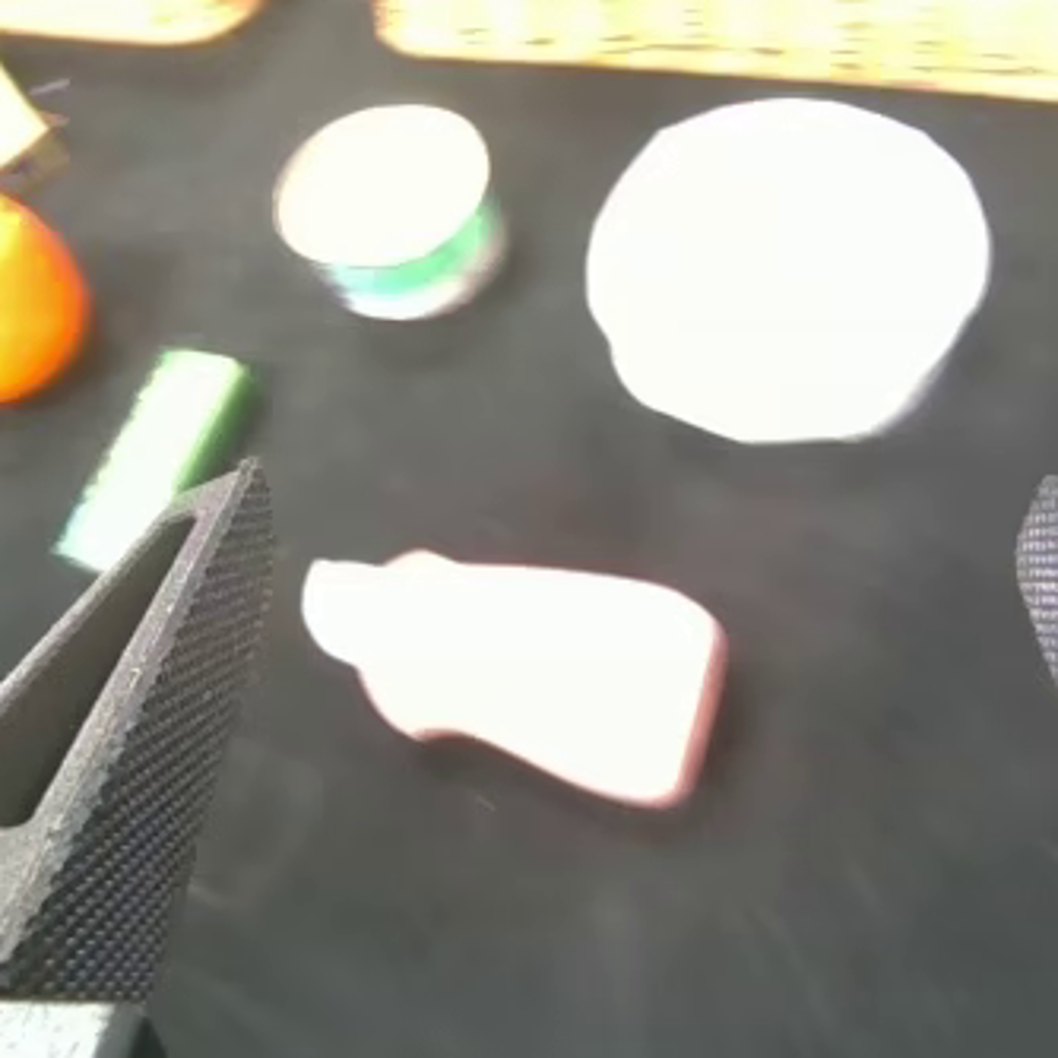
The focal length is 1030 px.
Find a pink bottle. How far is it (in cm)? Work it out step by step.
Pixel: (546, 660)
Endpoints: (485, 738), (531, 567)
Span in the image = √((531 - 485)² + (738 - 567)²) = 177 px
Physical span ≈ 4.9 cm
Distance = focal length × physical span / span in the image = 1030 × 4.9 / 177 = 28.5 cm
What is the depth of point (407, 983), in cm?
27.5
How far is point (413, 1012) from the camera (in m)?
0.27
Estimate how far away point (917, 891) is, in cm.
25.3
